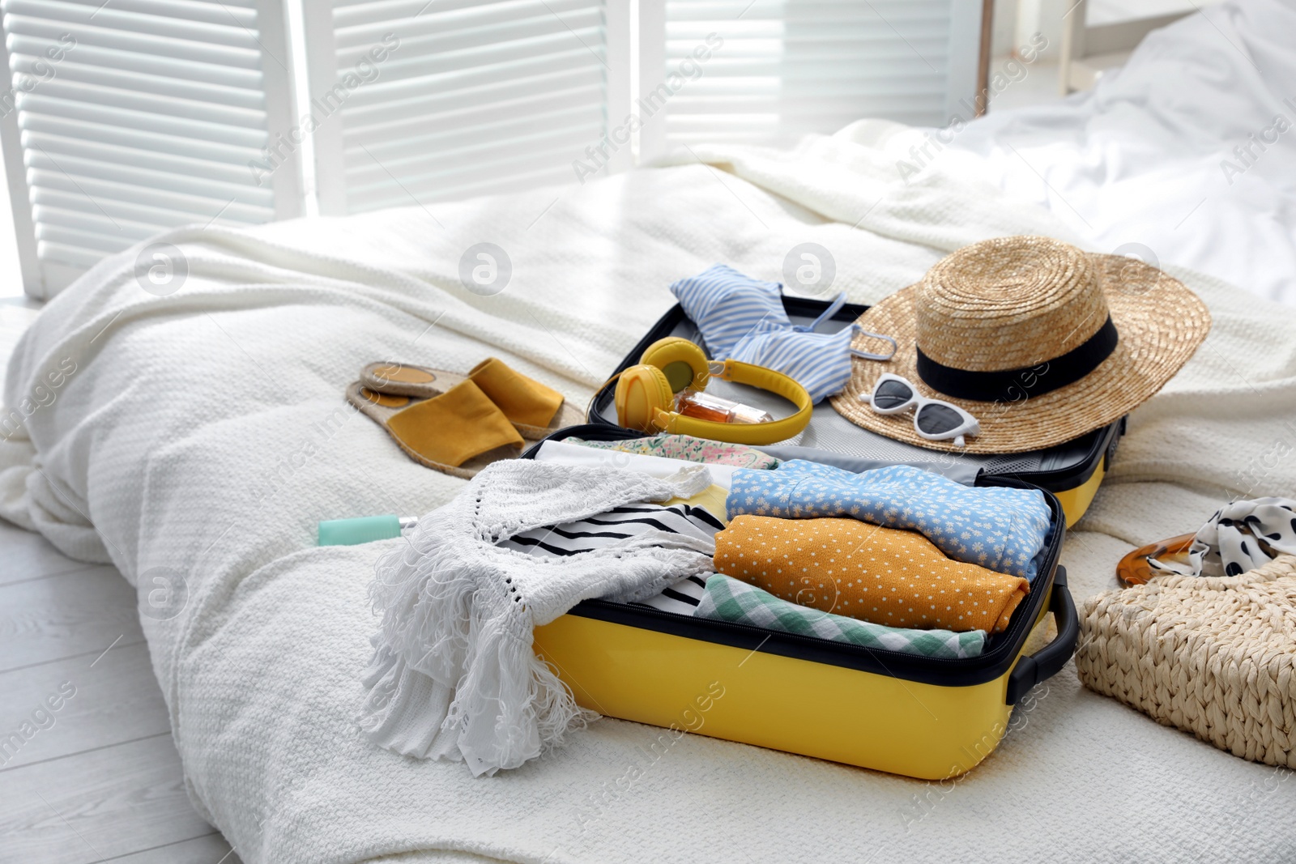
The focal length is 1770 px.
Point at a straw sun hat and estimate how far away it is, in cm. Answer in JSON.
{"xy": [1029, 343], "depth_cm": 180.0}
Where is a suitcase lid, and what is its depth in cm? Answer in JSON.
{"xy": [868, 442], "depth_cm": 184.8}
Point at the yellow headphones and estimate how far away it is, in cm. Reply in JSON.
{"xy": [693, 375], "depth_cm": 190.7}
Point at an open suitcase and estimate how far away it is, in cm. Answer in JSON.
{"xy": [827, 670], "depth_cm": 142.4}
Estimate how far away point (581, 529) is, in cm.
155.2
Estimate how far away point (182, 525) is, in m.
1.814
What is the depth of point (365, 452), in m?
1.884
